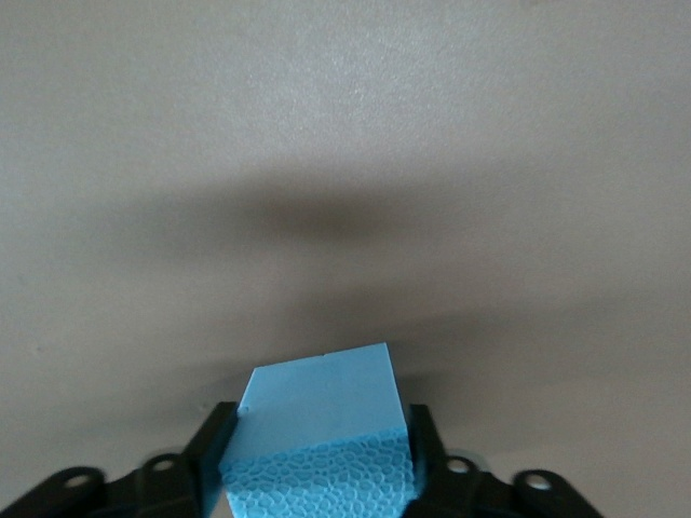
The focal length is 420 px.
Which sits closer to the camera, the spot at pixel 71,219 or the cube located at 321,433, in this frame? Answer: Going with the cube located at 321,433.
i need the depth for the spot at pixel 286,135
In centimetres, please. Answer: 15.8 cm or so.
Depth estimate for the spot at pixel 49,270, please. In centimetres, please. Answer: Its depth is about 17.0 cm.
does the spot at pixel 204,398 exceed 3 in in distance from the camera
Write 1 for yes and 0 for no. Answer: 1
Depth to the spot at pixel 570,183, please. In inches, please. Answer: Estimated at 6.6 in.
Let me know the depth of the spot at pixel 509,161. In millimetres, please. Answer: It's roughly 164 mm from the lens.
